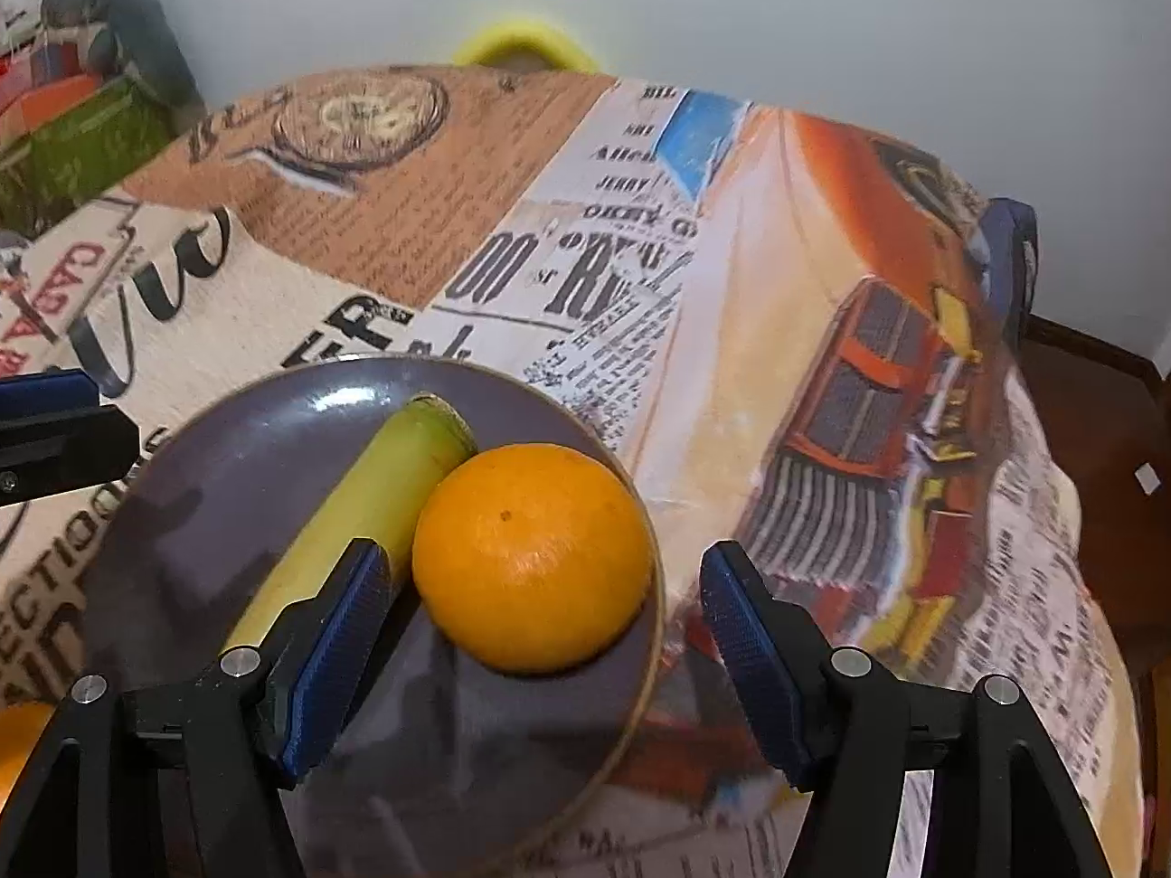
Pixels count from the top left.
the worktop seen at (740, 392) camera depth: 21.1 cm
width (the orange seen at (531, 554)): 6.4 cm
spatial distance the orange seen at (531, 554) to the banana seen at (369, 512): 5.1 cm
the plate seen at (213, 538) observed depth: 17.5 cm
